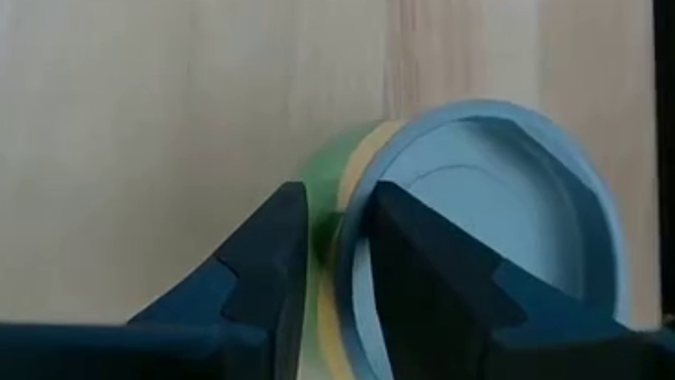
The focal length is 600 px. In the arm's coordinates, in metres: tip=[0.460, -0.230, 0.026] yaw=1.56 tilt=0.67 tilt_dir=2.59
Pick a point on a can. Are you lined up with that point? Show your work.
Can: pixel (494, 199)
Where the gripper would land if it went straight down: (333, 207)
Gap right in the picture ≈ 0.039 m
Gap up in the picture ≈ 0.002 m
Picture right, in the arm's axes = (cos(yaw), sin(yaw)) = (cos(1.56), sin(1.56)) = (0.011, 1.000)
Picture up, in the arm's axes = (-sin(yaw), cos(yaw)) = (-1.000, 0.011)
Move = gap right × picture right + gap up × picture up = 0.039 × (0.011, 1.000) + 0.002 × (-1.000, 0.011) = (-0.002, 0.039) m
New position = tip + move = (0.460, -0.230) + (-0.002, 0.039) = (0.458, -0.191) m
Length of the move = √((-0.002)² + 0.039²) = 0.039 m
Lined up (within 0.02 m)? 0.039 ≥ 0.02, so no
